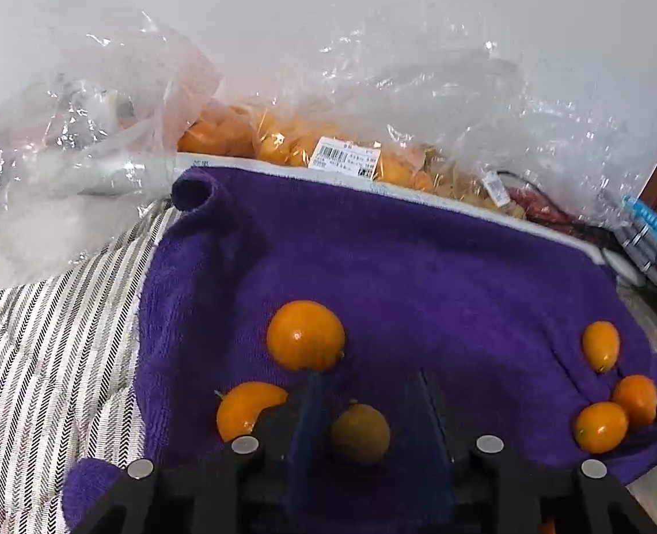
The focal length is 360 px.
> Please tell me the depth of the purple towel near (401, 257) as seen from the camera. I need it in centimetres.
Around 24.5 cm.
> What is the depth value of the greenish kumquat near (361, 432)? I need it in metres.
Around 0.124 m.
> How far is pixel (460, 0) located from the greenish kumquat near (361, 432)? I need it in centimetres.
Around 42.1 cm.
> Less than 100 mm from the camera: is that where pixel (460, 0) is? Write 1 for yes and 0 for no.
0
